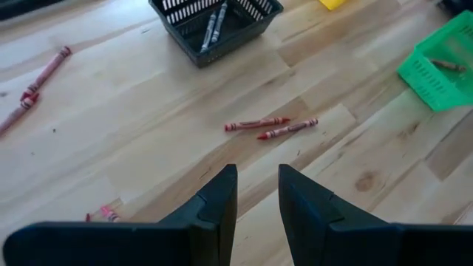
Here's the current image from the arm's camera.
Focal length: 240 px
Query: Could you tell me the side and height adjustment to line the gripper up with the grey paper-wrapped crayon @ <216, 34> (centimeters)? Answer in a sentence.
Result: Translate 4.4 centimetres to the left and 7.5 centimetres up.
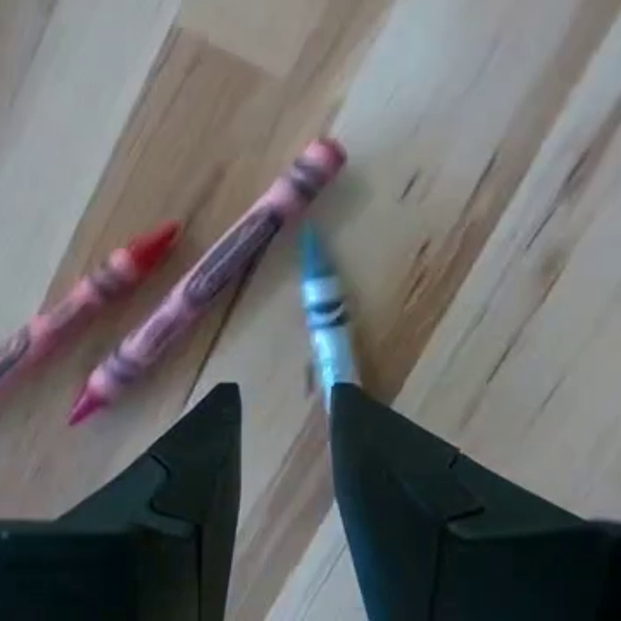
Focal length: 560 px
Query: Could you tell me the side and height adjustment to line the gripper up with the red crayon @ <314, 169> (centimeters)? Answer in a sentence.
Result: Translate 0.7 centimetres to the right and 4.3 centimetres up.
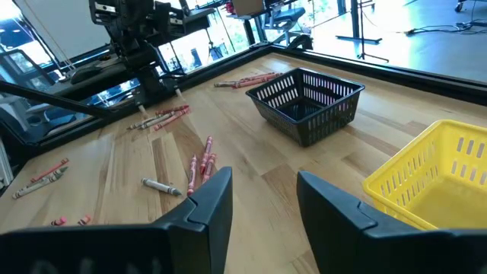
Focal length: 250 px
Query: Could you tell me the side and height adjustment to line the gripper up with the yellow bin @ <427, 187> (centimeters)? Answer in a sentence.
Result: Translate 15.6 centimetres to the right and 6.8 centimetres down.
